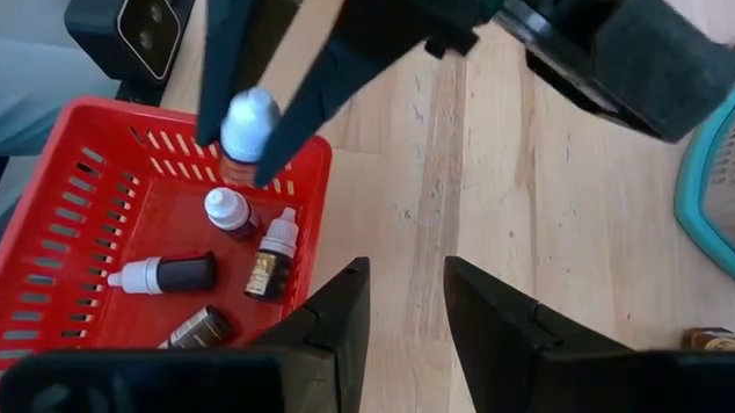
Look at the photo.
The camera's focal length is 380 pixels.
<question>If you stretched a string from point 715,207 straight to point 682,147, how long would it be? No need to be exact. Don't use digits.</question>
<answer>Five centimetres.</answer>
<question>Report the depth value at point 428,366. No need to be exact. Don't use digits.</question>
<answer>Nineteen centimetres.</answer>
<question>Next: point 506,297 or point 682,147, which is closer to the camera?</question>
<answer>Point 506,297.</answer>
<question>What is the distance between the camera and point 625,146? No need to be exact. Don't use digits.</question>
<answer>Twenty-four centimetres.</answer>
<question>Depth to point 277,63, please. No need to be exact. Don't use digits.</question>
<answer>Twenty-four centimetres.</answer>
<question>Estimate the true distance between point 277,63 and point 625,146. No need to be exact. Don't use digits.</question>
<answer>Twenty-three centimetres.</answer>
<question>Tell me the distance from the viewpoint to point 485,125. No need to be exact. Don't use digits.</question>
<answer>Twenty-four centimetres.</answer>
